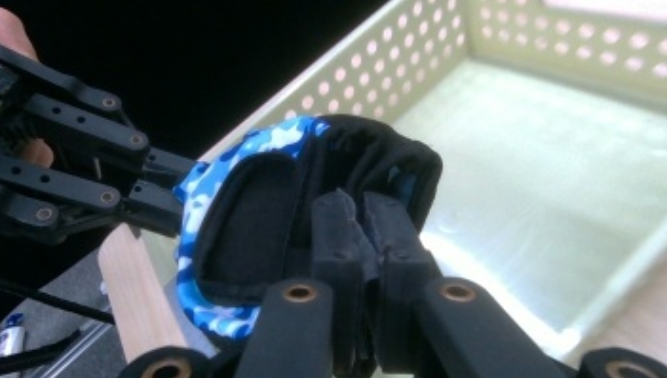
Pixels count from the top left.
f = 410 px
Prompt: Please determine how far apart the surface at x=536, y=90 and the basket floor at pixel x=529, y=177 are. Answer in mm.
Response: 77 millimetres

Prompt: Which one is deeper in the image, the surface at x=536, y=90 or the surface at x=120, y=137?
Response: the surface at x=536, y=90

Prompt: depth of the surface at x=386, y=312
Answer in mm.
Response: 77 millimetres

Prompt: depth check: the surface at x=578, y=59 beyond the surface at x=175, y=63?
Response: nope

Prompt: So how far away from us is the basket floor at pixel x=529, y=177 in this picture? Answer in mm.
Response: 259 millimetres

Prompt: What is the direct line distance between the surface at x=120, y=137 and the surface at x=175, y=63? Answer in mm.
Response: 707 millimetres

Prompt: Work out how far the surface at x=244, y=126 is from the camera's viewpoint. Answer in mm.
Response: 269 millimetres

